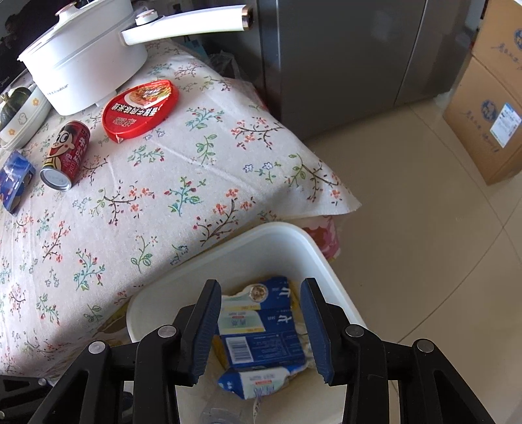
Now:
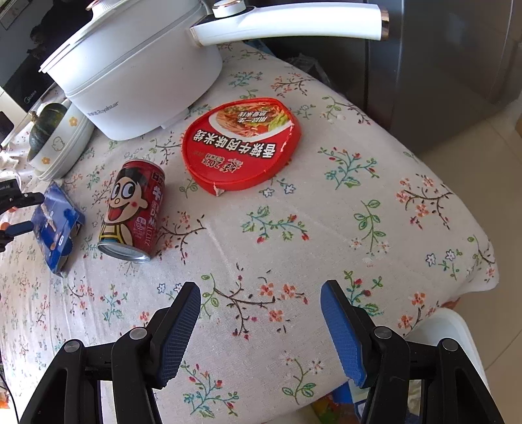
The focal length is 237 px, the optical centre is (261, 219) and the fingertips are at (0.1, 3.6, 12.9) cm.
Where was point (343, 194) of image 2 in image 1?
[193, 133]
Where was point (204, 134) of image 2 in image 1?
[118, 105]
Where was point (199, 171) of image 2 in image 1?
[109, 127]
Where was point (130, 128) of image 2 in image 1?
[74, 105]
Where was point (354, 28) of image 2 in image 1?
[224, 24]
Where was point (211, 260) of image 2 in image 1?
[106, 180]
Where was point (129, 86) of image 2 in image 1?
[76, 73]
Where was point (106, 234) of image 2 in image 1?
[46, 163]
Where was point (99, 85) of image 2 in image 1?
[56, 72]
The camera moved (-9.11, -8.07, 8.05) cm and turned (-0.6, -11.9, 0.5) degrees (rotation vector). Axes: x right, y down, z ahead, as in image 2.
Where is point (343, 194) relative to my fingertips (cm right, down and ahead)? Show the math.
Match in image 1: (193, 133)
Lens distortion: too large to triangulate
Depth ≈ 18.1 cm
Right of the camera ≈ 6.6 cm
Down from the camera ≈ -1.9 cm
From the fingertips = (right, down, depth) - fingertips = (6.6, -1.9, 18.1) - (0.1, 3.6, 12.9) = (6.5, -5.5, 5.2) cm
Between the fingers? no
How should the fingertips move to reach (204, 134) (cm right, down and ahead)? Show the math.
Match in image 1: (118, 105)
Lens distortion: too large to triangulate
Depth ≈ 22.7 cm
Right of the camera ≈ -5.9 cm
Down from the camera ≈ -8.7 cm
From the fingertips = (right, down, depth) - fingertips = (-5.9, -8.7, 22.7) - (0.1, 3.6, 12.9) = (-6.0, -12.3, 9.8) cm
Between the fingers? no
